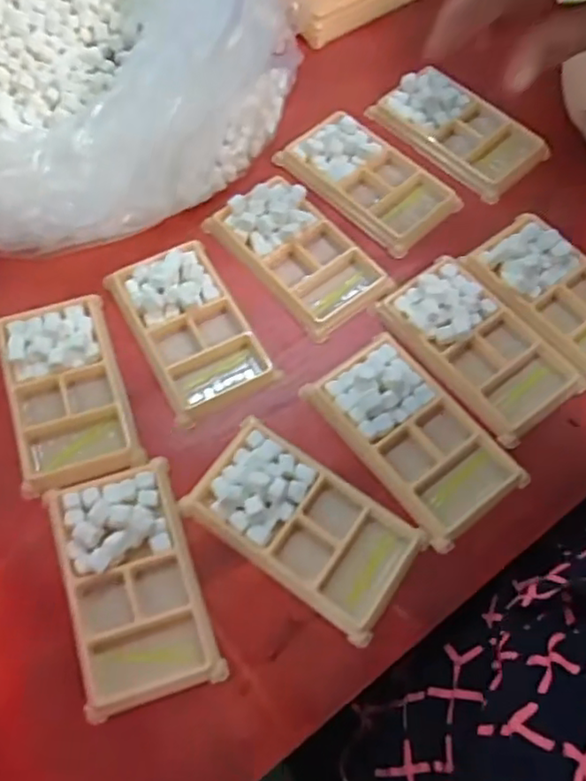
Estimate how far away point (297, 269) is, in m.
0.49
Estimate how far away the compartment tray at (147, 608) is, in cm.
39.0
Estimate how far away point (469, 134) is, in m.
0.54
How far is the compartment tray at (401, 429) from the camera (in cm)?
43.0
